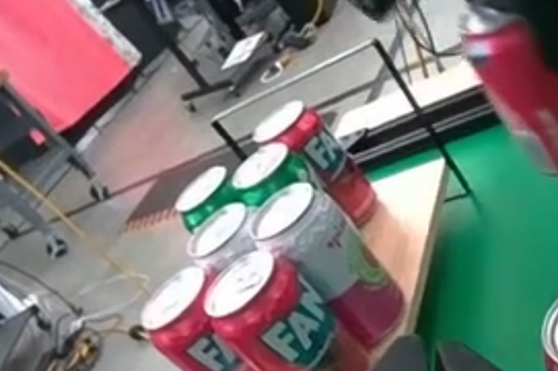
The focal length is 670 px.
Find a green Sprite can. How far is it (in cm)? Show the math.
Pixel: (272, 170)
Edge pixels: (232, 188), (300, 158)
Apparent size = sqrt((300 - 232)^2 + (188 - 158)^2) = 74 px
Real size: about 5.9 cm
Distance from the camera = focal length * real size / apparent size = 670 * 5.9 / 74 = 53.4 cm
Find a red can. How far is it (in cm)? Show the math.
Pixel: (272, 318)
Edge pixels: (254, 367), (323, 298)
Apparent size = sqrt((323 - 254)^2 + (367 - 298)^2) = 98 px
Real size: about 6.0 cm
Distance from the camera = focal length * real size / apparent size = 670 * 6.0 / 98 = 41.0 cm
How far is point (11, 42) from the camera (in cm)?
499.5
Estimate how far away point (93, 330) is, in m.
3.01
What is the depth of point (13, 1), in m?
5.00
